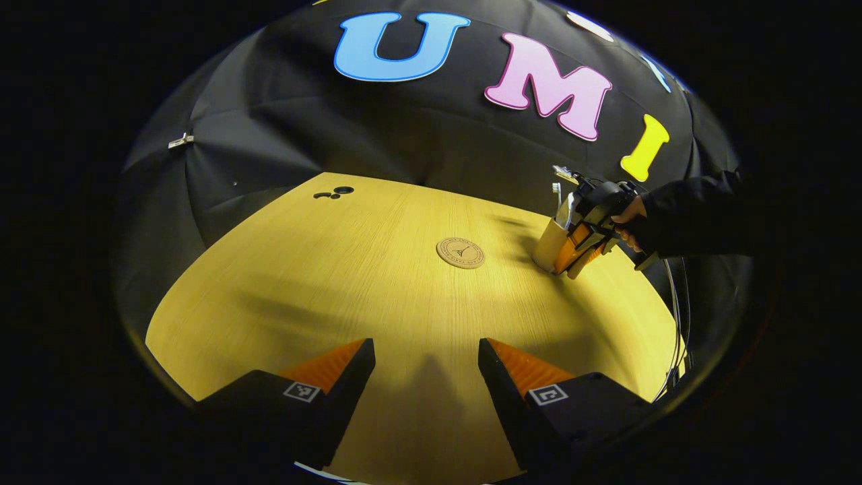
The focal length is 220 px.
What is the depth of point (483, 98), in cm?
38.4
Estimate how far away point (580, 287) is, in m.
0.363
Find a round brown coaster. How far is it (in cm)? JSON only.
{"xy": [459, 251], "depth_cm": 38.1}
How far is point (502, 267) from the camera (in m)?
0.368
